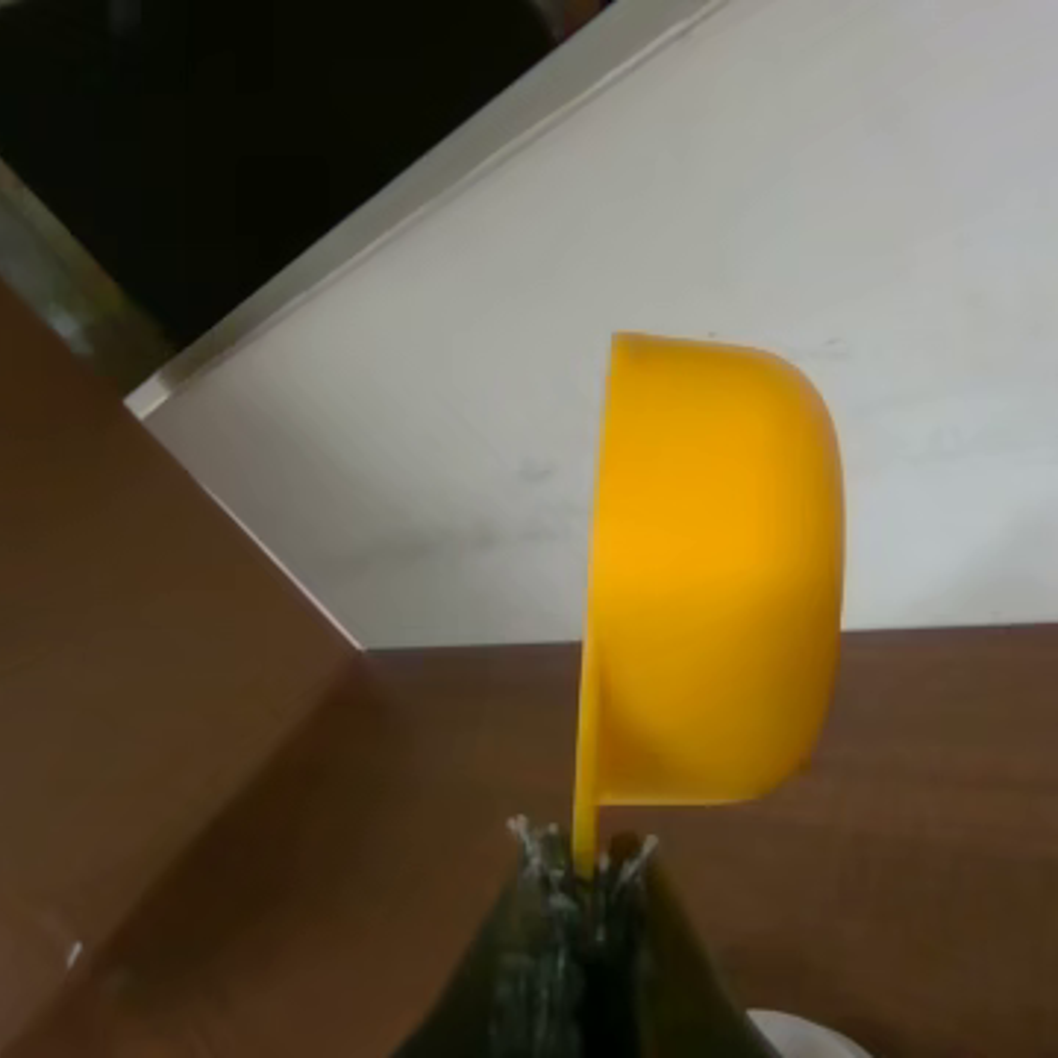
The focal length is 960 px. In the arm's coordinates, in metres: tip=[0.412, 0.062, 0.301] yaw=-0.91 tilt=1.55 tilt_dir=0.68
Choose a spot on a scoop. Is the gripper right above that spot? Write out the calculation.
Scoop: at (706, 574)
Where the gripper would land: below the image
Offset right in the image ≈ 0.024 m
Offset up in the image ≈ 0.013 m
Image right, in the arm's axes = (cos(yaw), sin(yaw)) = (cos(-0.91), sin(-0.91)) = (0.614, -0.790)
Image up, in the arm's axes = (-sin(yaw), cos(yaw)) = (0.790, 0.614)
Move = offset right · image right + offset up · image up = 0.024 · (0.614, -0.790) + 0.013 · (0.790, 0.614) = (0.025, -0.011) m
Target = tip + move = (0.412, 0.062) + (0.025, -0.011) = (0.437, 0.051) m
Length of the move = √(0.025² + (-0.011)²) = 0.027 m
Lined up (within 0.02 m)? 0.027 ≥ 0.02, so no
